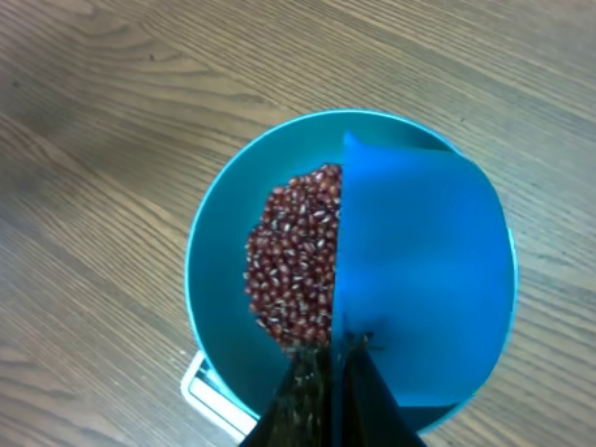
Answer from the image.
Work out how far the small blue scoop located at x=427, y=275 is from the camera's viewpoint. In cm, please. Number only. 10.2
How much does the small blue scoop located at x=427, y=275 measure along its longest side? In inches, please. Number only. 2.7
